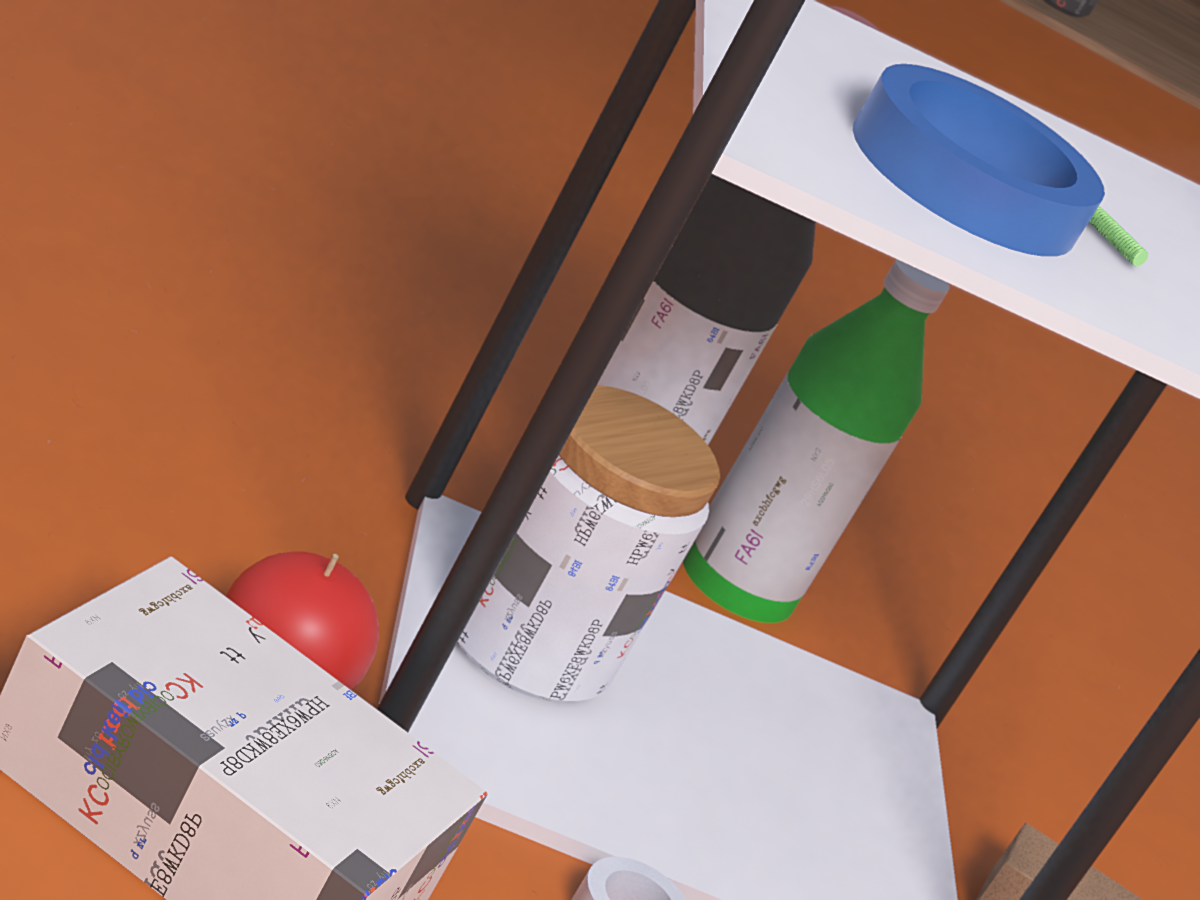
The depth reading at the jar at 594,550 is 44.4 in.
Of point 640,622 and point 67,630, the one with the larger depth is point 640,622.
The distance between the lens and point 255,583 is 42.2 in.
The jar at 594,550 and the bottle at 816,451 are 7.8 in apart.
